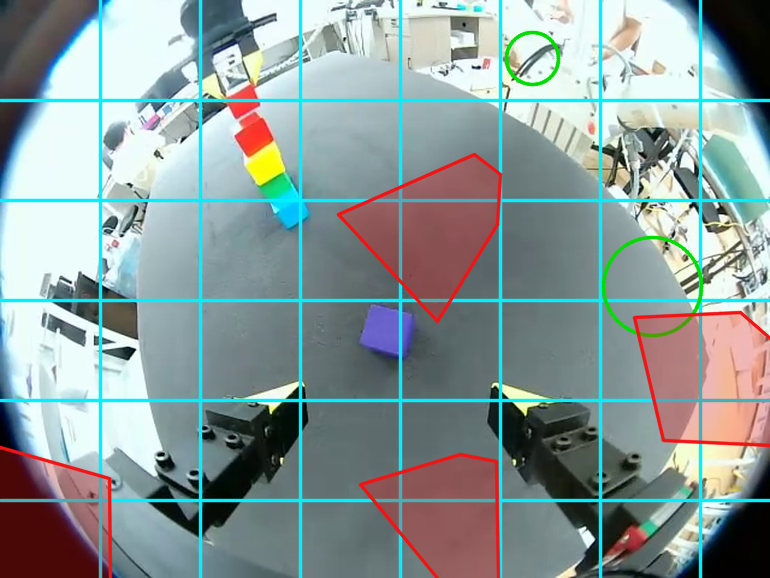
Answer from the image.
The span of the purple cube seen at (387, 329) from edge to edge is 3.4 centimetres.
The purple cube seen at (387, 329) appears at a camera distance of 17.3 centimetres.
